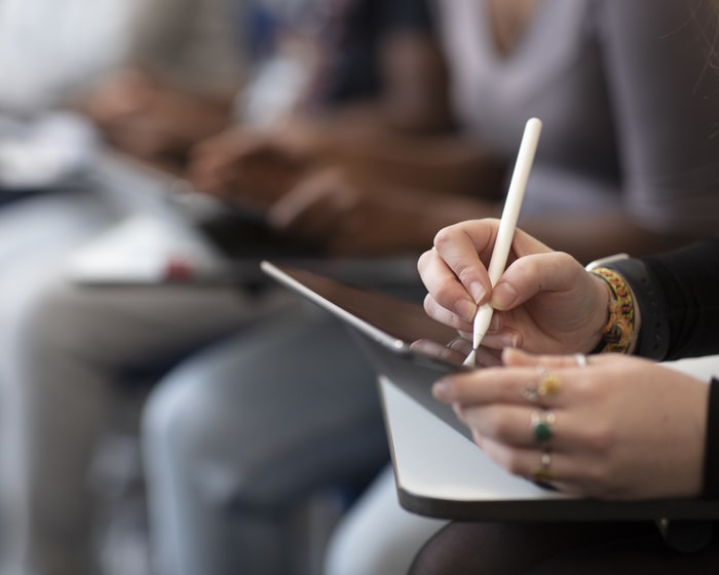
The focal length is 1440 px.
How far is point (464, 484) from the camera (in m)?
0.867
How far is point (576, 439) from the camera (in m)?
0.818
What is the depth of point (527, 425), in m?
0.821
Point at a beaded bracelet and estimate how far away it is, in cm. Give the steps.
Pixel: (616, 313)
Edges: (613, 270), (618, 352)
Apparent size = √((618 − 613)² + (352 − 270)²) = 82 px
True size ≈ 5.4 cm
Distance from the camera = focal length × true size ÷ apparent size = 1440 × 5.4 ÷ 82 = 94.8 cm
